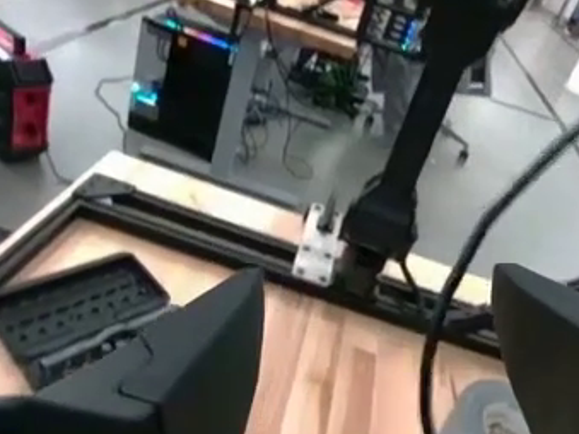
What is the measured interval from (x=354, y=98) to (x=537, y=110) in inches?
88.06

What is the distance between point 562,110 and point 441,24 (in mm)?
4941

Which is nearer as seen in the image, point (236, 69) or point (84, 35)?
point (236, 69)

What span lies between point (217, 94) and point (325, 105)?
1.201 m

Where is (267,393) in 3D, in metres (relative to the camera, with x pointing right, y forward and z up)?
(-0.021, 0.576, -0.180)

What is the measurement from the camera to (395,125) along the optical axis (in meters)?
3.379

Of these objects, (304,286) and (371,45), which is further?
(371,45)

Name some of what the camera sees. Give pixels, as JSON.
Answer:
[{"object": "thin dark cord", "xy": [427, 381]}]

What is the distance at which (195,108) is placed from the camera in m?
2.504

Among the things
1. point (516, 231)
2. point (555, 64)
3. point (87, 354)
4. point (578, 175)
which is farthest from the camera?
point (555, 64)

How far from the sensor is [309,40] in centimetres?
199.7

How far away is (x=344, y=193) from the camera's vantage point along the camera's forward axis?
266.7cm

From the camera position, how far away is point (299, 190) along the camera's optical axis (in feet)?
8.485

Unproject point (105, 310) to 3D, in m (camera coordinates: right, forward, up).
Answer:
(-0.189, 0.590, -0.096)

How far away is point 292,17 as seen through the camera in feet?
6.796

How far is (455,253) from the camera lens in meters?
2.473

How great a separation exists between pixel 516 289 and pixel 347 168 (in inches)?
112.01

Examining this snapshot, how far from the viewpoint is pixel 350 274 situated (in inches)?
27.90
